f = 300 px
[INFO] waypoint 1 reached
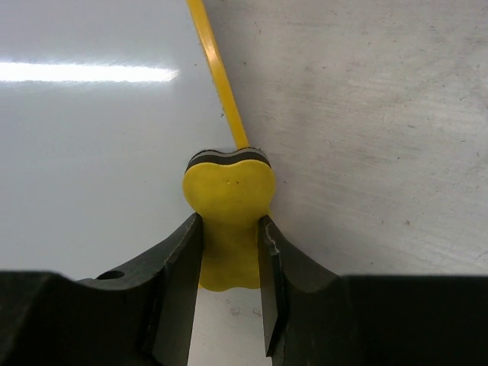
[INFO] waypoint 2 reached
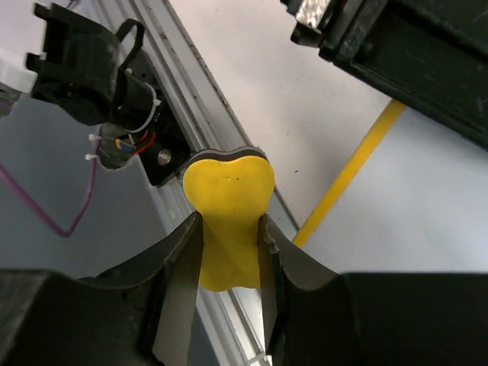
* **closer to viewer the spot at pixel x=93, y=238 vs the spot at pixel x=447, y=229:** the spot at pixel x=447, y=229
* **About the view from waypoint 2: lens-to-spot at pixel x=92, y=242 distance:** 404 mm
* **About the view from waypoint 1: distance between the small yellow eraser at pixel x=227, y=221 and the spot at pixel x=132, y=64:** 127 mm
